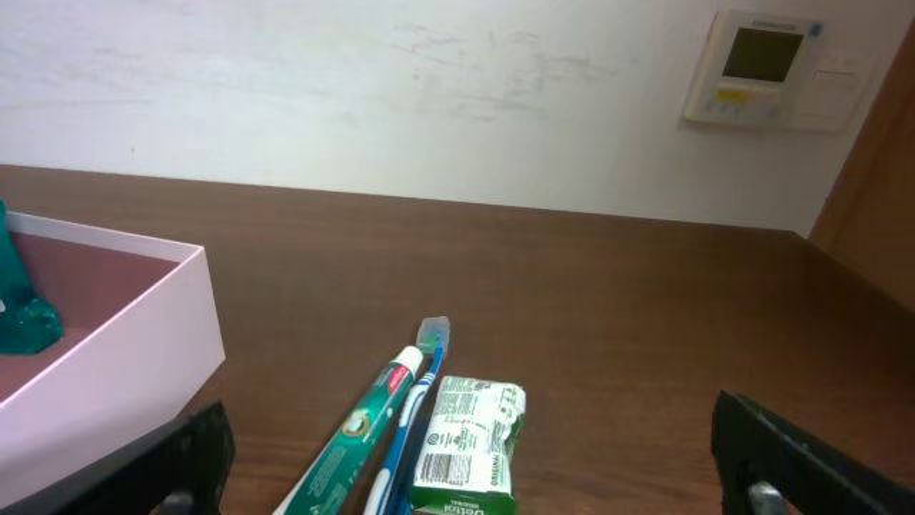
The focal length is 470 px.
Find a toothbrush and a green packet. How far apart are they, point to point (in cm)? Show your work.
Toothbrush: at (433, 335), depth ≈ 36.0 cm
Green packet: at (462, 477), depth ≈ 23.6 cm
Offset in the image plane ≈ 5.5 cm
Depth offset = 36.0 - 23.6 = 12.4 cm
Total distance = sqrt(offset in the image plane^2 + depth offset^2) = sqrt(5.5^2 + 12.4^2) = 13.6 cm
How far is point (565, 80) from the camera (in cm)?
55.8
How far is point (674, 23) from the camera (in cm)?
53.0
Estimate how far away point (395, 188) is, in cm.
61.9
